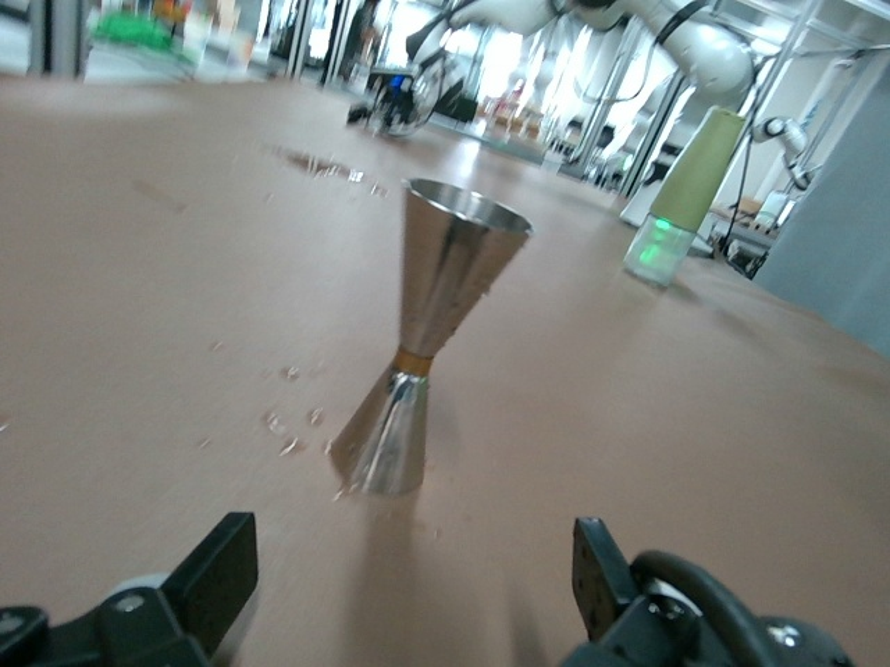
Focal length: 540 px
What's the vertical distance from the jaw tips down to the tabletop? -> Approx. 1.1 inches.
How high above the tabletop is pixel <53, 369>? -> Approx. 0.0 inches.
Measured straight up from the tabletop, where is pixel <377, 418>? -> Approx. 0.9 inches.
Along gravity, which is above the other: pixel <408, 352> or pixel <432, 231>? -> Pixel <432, 231>.
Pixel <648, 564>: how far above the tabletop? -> Approx. 3.0 inches.
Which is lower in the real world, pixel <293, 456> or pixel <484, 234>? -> Pixel <293, 456>.
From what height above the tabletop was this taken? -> Approx. 5.9 inches.
